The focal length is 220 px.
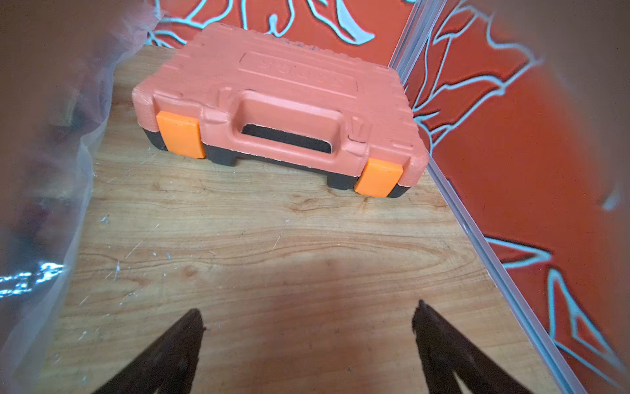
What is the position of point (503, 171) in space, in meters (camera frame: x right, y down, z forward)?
(0.240, -0.025, 0.271)

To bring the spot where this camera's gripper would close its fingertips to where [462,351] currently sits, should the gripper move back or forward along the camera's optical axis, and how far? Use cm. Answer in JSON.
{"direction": "back", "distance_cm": 2.7}

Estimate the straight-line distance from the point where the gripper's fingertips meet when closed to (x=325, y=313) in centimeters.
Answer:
7.5

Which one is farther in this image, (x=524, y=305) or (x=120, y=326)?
(x=524, y=305)

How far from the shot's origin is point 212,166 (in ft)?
0.73

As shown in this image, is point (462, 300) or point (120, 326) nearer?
point (120, 326)

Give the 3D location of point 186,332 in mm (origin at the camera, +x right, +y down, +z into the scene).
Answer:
(-46, 49, 83)

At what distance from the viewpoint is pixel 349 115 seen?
21.4 cm

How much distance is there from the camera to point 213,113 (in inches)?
7.22

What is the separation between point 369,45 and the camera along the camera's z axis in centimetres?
41.9

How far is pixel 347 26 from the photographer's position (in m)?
0.39

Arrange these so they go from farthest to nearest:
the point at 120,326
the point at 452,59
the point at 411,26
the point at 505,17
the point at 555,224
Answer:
the point at 411,26 > the point at 452,59 > the point at 505,17 > the point at 555,224 > the point at 120,326

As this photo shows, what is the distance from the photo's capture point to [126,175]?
0.20m

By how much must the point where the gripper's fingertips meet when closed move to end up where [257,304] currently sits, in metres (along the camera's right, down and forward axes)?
(-0.037, 0.023, 0.062)

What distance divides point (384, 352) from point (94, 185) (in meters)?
0.26

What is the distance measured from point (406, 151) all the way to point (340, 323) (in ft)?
0.47

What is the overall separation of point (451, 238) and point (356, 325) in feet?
0.46

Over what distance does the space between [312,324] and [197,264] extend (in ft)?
0.31

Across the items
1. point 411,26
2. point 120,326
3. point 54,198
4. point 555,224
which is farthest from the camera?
point 411,26

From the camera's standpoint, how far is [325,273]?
18.0 centimetres

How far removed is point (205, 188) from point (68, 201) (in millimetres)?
100

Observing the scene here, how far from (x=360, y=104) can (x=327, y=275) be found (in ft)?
0.53

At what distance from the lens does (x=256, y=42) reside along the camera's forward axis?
27.4 centimetres

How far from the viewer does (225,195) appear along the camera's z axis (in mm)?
206

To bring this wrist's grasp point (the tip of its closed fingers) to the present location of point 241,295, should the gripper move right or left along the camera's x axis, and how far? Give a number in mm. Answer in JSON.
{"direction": "left", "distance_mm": 48}

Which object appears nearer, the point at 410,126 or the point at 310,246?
the point at 310,246

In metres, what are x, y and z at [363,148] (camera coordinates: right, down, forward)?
(0.048, -0.036, 0.193)
